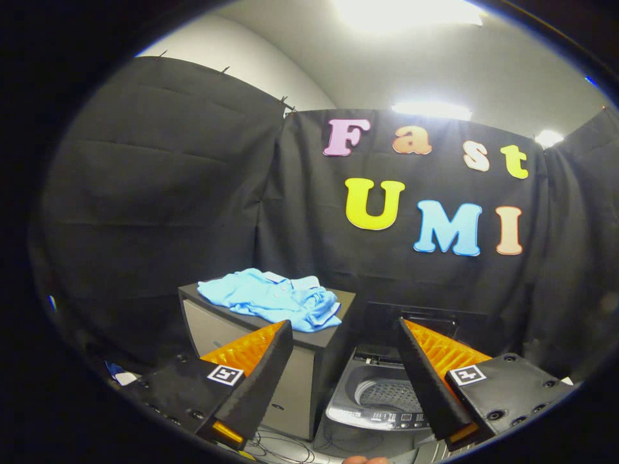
So which is further, the crumpled light blue shirt at column 273, row 298 or the spot at pixel column 452, row 262? Answer in a sentence.
The spot at pixel column 452, row 262 is deeper.
which one closer to camera, the spot at pixel column 350, row 230 or the boxy cabinet at column 299, row 386? Tell me briefly.
The boxy cabinet at column 299, row 386, I think.
Find the depth of the spot at pixel column 494, row 249. A rough figure will do. Tell me briefly.
Maybe 748 mm.
In the actual world, the boxy cabinet at column 299, row 386 is how far from the crumpled light blue shirt at column 273, row 298? A rough figure will do. Answer in a sentence.
My estimate is 235 mm.
What is the depth value of the spot at pixel column 421, row 237? A rough figure will do. Tell me briefly.
Maybe 928 mm.
Taking depth into account, what's the distance between the spot at pixel column 327, row 112 and the spot at pixel column 494, row 249? A rough figure will do. Tell me briefly.
Best guess: 1375 mm.
